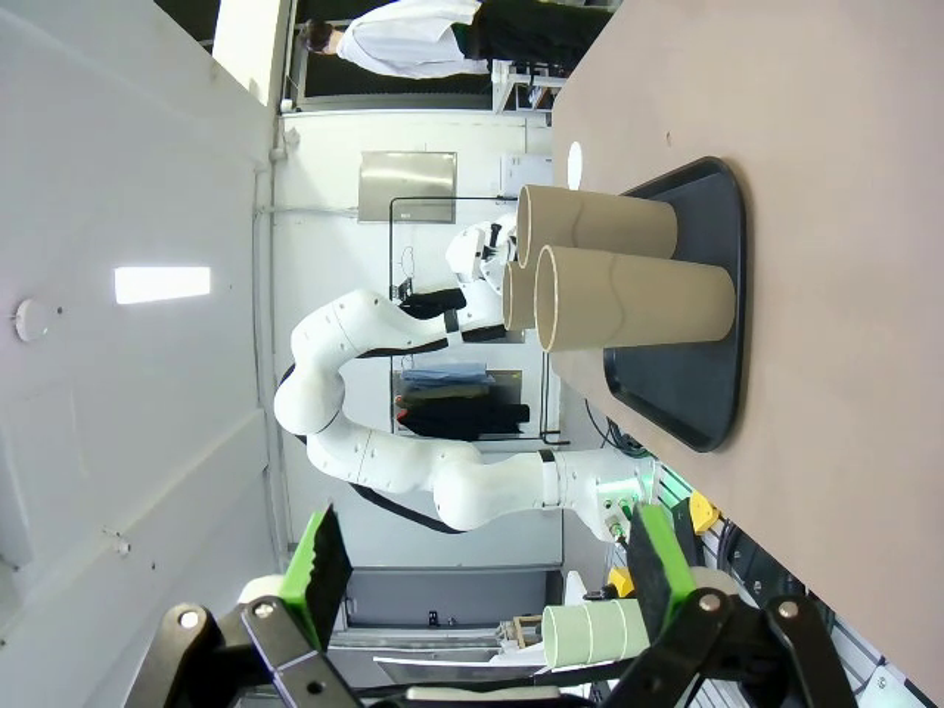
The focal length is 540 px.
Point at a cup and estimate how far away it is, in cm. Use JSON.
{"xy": [598, 298], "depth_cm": 38.9}
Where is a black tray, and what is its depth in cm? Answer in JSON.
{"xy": [683, 387], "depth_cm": 50.8}
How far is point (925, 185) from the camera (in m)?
0.195
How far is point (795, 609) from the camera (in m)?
0.090
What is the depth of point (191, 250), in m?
2.810
